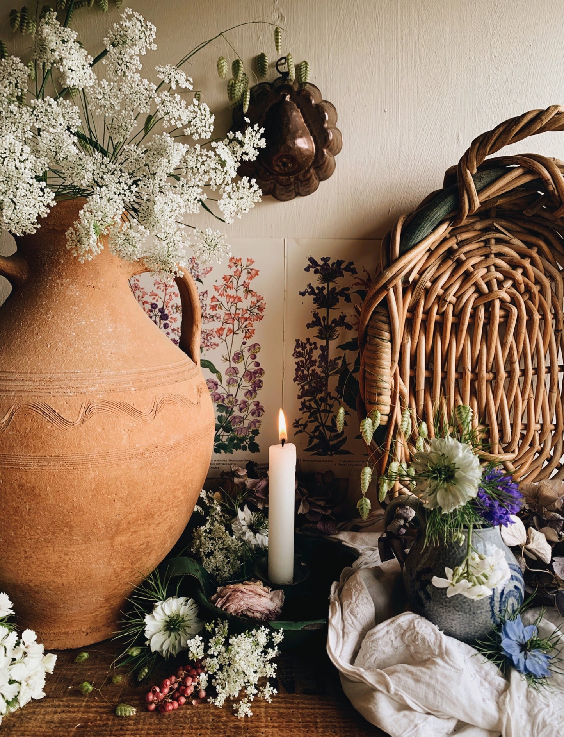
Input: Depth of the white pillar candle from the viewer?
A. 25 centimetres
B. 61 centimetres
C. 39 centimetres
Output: B
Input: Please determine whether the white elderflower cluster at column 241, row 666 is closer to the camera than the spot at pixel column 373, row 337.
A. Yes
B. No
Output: A
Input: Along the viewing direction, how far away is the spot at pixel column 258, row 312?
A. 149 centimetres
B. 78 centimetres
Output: B
